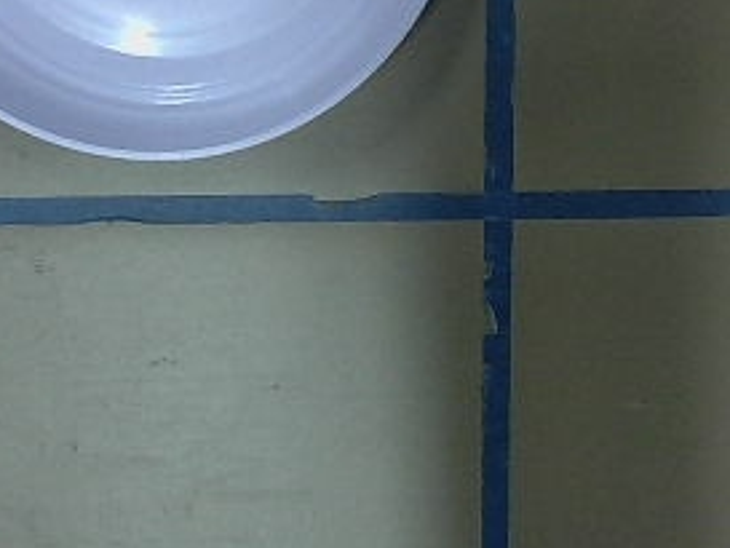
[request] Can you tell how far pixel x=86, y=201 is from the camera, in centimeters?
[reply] around 43.5 cm
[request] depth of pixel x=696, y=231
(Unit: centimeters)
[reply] around 43.3 cm
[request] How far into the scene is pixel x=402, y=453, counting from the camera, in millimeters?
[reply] around 454 mm
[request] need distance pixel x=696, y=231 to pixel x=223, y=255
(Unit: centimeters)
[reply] around 16.7 cm
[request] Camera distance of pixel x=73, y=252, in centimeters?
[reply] around 43.9 cm
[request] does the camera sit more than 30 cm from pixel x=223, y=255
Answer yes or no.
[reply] yes
